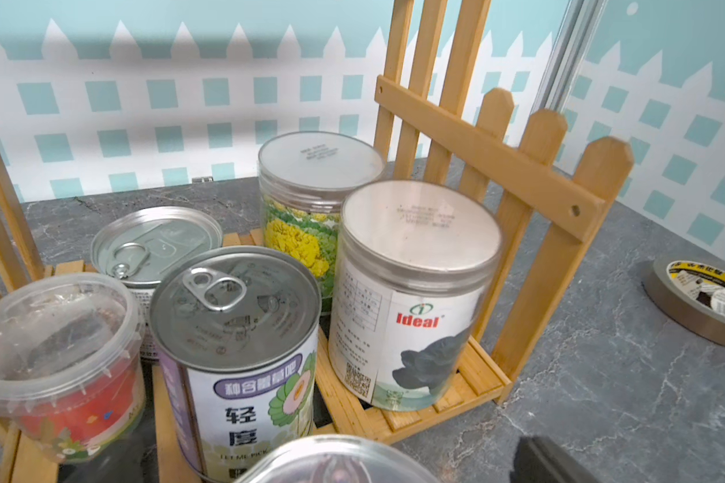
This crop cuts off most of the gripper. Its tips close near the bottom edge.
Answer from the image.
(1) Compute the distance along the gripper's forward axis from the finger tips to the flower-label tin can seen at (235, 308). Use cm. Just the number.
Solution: 8
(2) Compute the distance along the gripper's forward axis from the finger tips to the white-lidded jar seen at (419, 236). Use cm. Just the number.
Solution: 11
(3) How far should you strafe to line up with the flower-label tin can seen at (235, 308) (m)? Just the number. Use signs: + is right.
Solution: -0.04
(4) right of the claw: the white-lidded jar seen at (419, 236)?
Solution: yes
